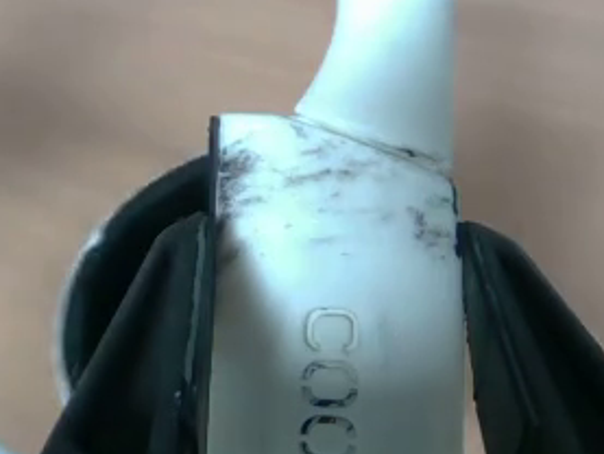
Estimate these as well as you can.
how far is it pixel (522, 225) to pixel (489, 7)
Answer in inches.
I get 8.5 inches.
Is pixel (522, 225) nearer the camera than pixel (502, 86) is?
Yes
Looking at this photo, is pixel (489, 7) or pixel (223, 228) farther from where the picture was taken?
Pixel (489, 7) is deeper.
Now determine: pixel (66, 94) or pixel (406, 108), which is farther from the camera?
Pixel (66, 94), I'd say.
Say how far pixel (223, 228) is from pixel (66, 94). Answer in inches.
roughly 21.8 inches
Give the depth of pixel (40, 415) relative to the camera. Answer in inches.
Estimated at 17.7 inches.
